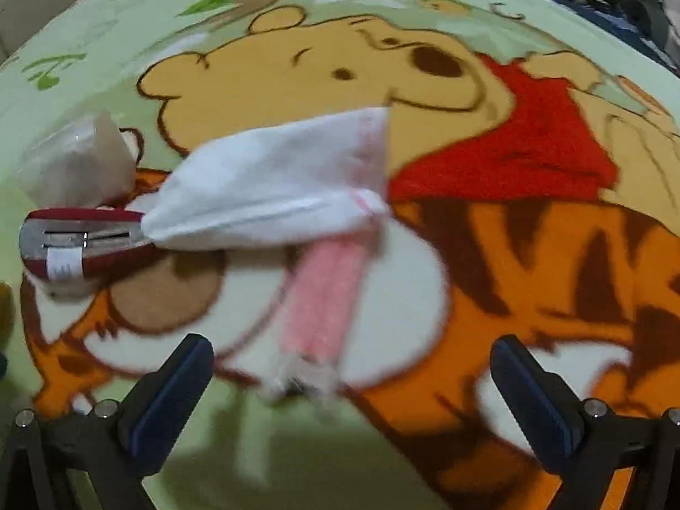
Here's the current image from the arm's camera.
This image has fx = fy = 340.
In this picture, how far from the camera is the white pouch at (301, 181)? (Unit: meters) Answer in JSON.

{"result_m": 0.152}

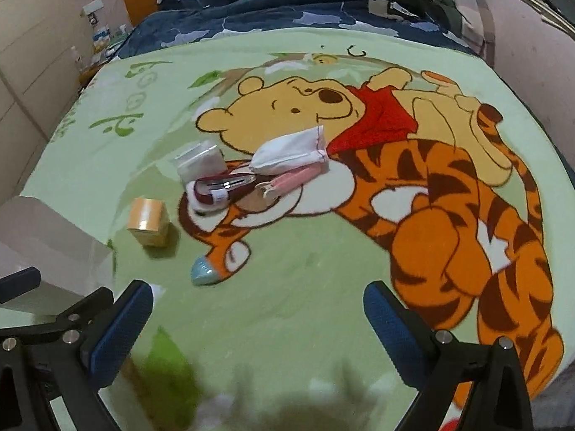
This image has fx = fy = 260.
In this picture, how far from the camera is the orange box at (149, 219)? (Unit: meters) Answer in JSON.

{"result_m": 0.323}

